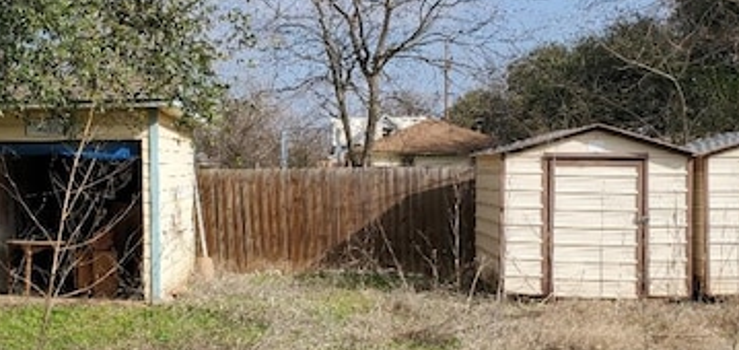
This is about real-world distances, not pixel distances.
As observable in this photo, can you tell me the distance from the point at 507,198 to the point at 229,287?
3.81 meters

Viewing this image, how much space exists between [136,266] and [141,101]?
9.06 ft

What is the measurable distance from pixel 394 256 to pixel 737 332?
6.94 meters

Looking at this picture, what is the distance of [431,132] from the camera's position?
3339 cm

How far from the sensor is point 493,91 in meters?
30.0

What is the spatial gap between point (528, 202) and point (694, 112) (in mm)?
12662

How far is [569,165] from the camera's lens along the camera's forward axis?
1138cm

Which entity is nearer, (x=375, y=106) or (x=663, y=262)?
(x=663, y=262)

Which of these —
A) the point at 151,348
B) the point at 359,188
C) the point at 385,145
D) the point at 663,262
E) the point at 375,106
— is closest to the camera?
the point at 151,348

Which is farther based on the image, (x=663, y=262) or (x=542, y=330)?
(x=663, y=262)

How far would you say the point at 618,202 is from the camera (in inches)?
447

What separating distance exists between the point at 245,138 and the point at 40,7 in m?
22.4

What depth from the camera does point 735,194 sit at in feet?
37.2

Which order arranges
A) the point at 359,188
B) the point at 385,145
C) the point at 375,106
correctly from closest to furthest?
the point at 359,188, the point at 375,106, the point at 385,145

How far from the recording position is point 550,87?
2578 cm

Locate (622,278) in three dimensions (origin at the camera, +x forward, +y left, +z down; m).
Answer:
(11.33, -3.01, 1.24)

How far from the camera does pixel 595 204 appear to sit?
1134 cm

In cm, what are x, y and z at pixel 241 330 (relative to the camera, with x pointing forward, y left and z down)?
(937, 128, 156)

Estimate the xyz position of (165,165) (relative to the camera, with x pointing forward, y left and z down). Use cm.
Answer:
(1188, 261, -12)

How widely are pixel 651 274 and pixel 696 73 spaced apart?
1261 cm

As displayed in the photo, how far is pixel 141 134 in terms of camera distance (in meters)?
11.0

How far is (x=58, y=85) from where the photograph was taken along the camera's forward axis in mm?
6520
